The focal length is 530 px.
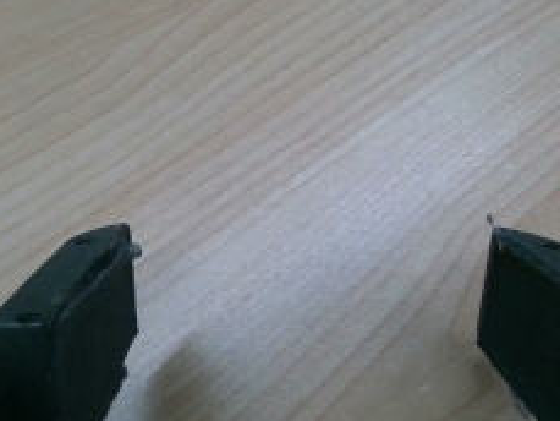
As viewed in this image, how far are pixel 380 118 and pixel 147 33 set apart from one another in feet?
0.265

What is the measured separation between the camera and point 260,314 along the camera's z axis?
0.116m

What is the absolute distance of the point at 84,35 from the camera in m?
0.173

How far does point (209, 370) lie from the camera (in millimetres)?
110

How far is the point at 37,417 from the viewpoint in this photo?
66 mm

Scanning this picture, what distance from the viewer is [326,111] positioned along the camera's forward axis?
0.148m

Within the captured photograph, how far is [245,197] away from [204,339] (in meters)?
0.038

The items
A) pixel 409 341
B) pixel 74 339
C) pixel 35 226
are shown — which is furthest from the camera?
pixel 35 226

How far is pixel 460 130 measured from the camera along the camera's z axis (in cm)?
14.1

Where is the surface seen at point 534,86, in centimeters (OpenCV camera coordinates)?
(6.8, -3.3, 14.7)

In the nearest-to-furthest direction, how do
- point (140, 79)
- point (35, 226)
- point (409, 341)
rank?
point (409, 341)
point (35, 226)
point (140, 79)

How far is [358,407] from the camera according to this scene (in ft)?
0.340

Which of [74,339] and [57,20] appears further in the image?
[57,20]

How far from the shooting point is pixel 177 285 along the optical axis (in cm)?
12.1

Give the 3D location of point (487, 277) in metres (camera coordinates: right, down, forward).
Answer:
(0.036, 0.012, 0.093)

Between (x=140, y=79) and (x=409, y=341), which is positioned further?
(x=140, y=79)

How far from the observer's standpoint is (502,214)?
0.413 ft

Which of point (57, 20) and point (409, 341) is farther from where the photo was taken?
point (57, 20)

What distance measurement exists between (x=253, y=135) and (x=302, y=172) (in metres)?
0.018

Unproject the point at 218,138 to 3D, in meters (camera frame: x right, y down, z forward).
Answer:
(-0.017, -0.019, 0.145)

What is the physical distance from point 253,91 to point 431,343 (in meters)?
0.085

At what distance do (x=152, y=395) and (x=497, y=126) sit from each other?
0.107m

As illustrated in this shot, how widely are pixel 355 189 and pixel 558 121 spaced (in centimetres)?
5.7
